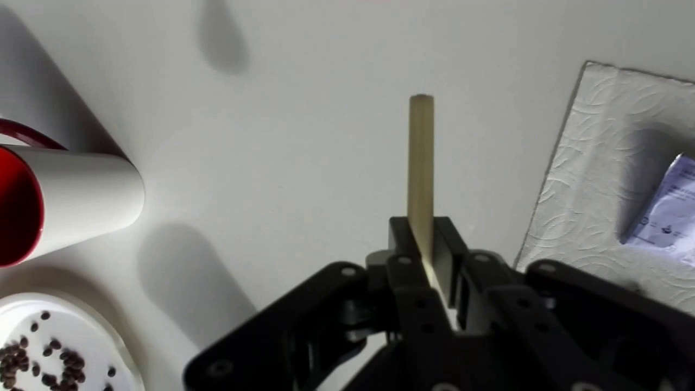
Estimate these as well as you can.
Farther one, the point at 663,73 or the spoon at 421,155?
Farther: the point at 663,73
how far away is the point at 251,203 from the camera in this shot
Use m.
0.36 m or so.
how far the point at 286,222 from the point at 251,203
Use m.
Around 0.04 m, point to point.
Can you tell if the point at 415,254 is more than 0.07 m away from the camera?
yes
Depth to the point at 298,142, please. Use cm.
I'd estimate 34 cm.
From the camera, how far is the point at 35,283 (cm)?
It's 42 cm away.
